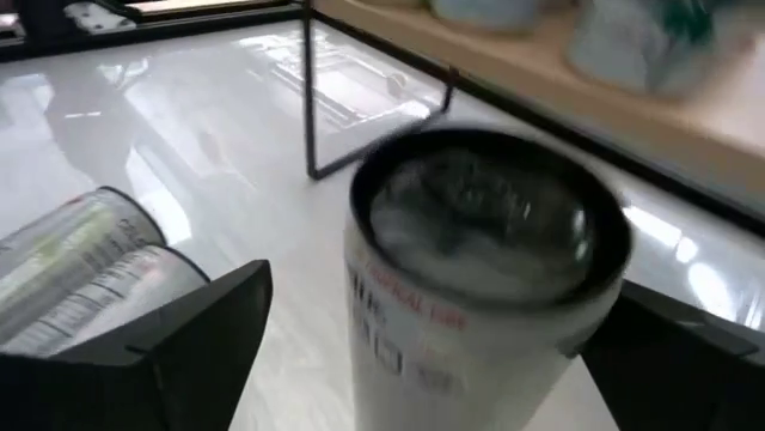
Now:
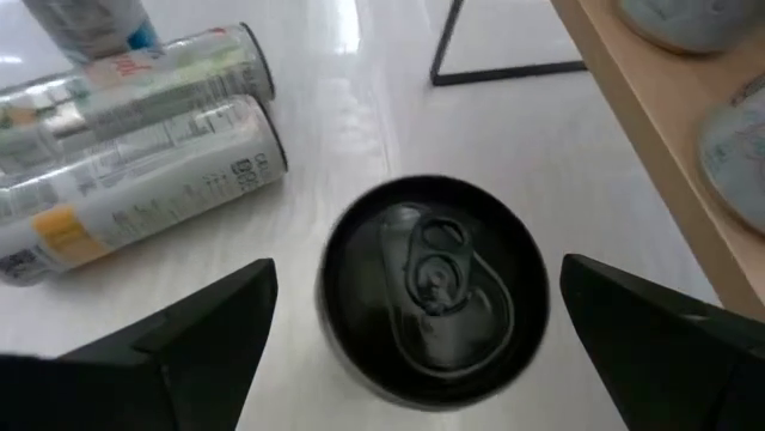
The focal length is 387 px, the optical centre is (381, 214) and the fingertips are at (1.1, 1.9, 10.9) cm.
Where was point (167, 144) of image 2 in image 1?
[61, 336]
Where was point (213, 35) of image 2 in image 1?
[69, 209]
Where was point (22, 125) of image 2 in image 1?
out of view
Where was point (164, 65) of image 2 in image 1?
[12, 260]
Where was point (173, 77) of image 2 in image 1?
[31, 268]
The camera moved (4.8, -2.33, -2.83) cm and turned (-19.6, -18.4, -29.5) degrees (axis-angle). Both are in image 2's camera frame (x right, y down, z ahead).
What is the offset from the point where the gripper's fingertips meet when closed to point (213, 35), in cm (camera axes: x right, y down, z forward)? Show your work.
Same point in image 1: (69, 209)
Lens distortion: small
With the camera's turn undone = (69, 209) rotated by (19.6, 18.4, 29.5) degrees = (280, -31)
Shift in x = 280 - 213 = 67 px
Pixels from centre = 280 - 381 = -101 px
Depth = (focal length * move right - pixels from centre * move ahead) / shift = (387 * 4.8 - (-101) * (-2.83)) / 67 = (1857.6 - 285.83) / 67 = 1571.77 / 67 = 23.5 cm
Right of the camera: about -10.3 cm
Down from the camera: about -10.9 cm
From the fingertips = (right, down, depth) - fingertips = (-10.3, -10.9, 23.5) - (1.1, 1.9, 10.9) = (-11.4, -12.8, 12.6) cm
Is that point where the fingertips would close? no
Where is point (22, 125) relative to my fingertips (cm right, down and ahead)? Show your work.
Same point in image 1: out of view, so can't triangulate
Depth by eye: about 20.1 cm
Right of the camera: about -18.9 cm
Down from the camera: about -4.7 cm
From the fingertips = (right, down, depth) - fingertips = (-18.9, -4.7, 20.1) - (1.1, 1.9, 10.9) = (-20.0, -6.6, 9.2) cm
Is that point where the fingertips would close? no
